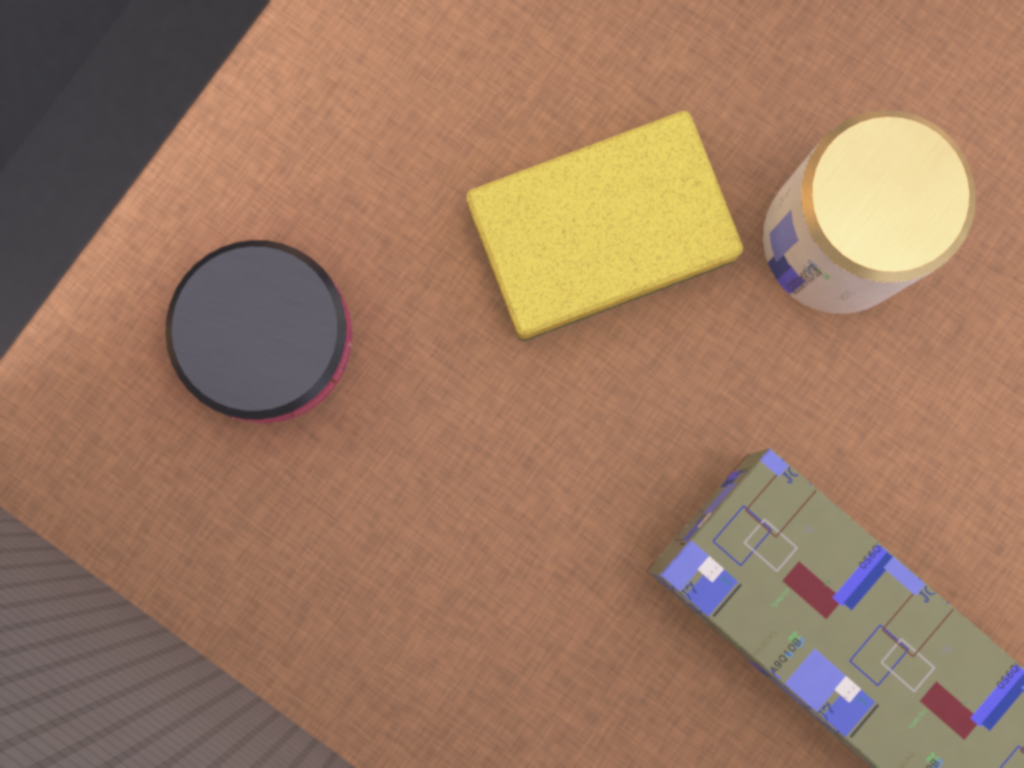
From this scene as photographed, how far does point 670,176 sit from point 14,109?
0.878 meters

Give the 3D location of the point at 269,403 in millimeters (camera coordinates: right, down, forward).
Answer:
(-112, 9, 735)

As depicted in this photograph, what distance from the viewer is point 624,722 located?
0.757m

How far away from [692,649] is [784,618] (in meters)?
0.080

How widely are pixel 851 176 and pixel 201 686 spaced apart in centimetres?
35.7

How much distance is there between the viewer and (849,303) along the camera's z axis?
2.411ft

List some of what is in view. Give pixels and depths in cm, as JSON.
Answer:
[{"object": "sponge", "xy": [604, 225], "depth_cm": 75.1}]

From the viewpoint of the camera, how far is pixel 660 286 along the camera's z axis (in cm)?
75.9

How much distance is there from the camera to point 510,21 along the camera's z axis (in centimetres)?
78.7

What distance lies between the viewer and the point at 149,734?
57.0 centimetres

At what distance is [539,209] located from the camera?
0.751m

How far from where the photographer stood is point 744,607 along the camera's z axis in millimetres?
692

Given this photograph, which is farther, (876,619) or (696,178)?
(696,178)

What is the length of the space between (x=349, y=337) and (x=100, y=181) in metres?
0.822

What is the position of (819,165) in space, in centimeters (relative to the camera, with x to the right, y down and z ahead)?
(13.0, -9.2, 66.9)

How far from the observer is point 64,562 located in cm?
74.4

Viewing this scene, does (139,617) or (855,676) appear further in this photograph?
(139,617)
